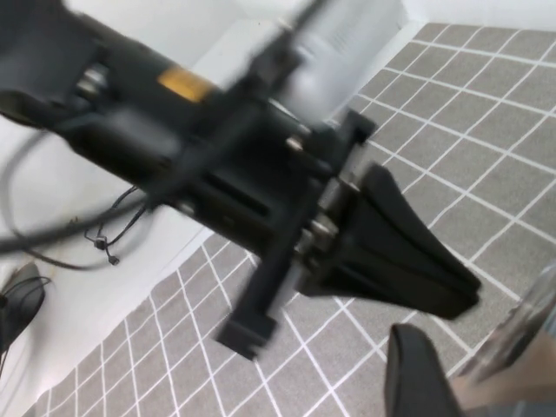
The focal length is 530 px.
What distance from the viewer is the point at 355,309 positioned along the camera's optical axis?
34.5 cm

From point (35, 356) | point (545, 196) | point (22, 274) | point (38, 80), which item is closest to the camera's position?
point (38, 80)

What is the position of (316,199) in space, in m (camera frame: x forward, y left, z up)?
(0.193, -0.015, 0.008)

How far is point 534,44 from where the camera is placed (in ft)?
1.294

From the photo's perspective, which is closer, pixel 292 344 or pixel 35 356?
pixel 292 344

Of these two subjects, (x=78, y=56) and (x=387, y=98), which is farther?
(x=387, y=98)

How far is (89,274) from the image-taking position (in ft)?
2.420

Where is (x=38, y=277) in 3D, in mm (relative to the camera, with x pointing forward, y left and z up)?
(883, 395, -95)

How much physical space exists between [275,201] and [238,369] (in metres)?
0.229

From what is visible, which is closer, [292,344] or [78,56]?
[78,56]

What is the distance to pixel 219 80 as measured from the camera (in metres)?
0.949

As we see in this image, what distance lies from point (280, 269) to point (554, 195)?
0.200 meters

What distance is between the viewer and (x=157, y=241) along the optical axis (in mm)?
644

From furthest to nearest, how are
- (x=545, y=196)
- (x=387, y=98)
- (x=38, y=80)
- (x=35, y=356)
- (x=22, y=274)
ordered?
(x=22, y=274), (x=35, y=356), (x=387, y=98), (x=545, y=196), (x=38, y=80)

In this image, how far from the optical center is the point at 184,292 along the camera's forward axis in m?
0.514

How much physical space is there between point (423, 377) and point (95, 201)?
37.82 inches

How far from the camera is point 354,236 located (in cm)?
19.8

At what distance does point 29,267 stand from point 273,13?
0.633m

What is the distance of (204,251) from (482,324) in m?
0.316

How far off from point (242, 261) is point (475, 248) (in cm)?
21.9

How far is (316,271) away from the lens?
203 millimetres

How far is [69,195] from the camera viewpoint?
1222mm

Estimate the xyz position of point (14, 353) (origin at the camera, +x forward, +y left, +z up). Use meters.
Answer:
(0.744, 0.366, -0.186)
